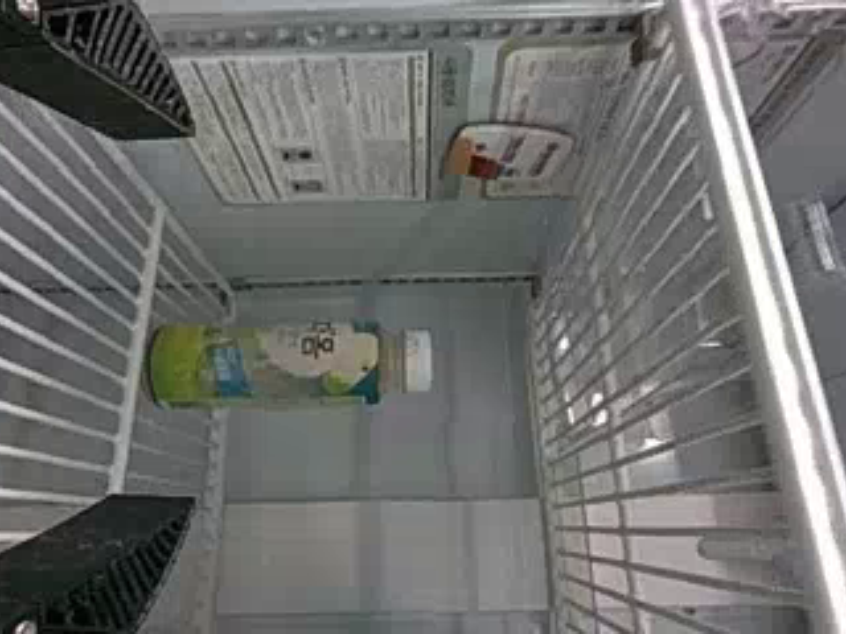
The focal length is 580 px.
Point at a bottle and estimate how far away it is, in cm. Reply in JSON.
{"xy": [321, 363], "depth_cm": 35.0}
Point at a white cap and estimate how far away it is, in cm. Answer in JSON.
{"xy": [419, 336], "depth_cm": 36.8}
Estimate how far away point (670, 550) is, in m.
0.445
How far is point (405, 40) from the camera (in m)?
0.268
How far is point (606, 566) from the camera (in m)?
0.355
